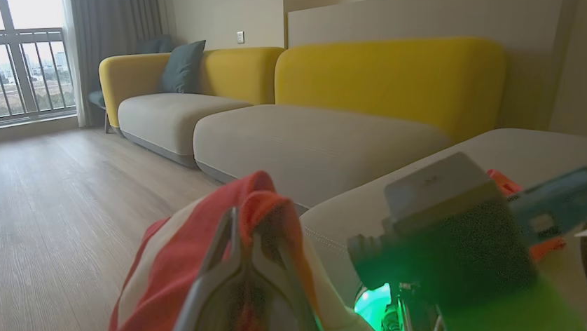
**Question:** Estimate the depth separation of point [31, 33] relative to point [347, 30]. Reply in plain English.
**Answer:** Relative to the camera, point [31, 33] is deeper than point [347, 30] by 0.96 metres.

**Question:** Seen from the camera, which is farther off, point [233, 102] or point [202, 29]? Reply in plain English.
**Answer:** Of the pair point [233, 102] and point [202, 29], the one farther out is point [202, 29].

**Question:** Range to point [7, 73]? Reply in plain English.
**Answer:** From the viewpoint of this photo, point [7, 73] is 2.95 metres away.

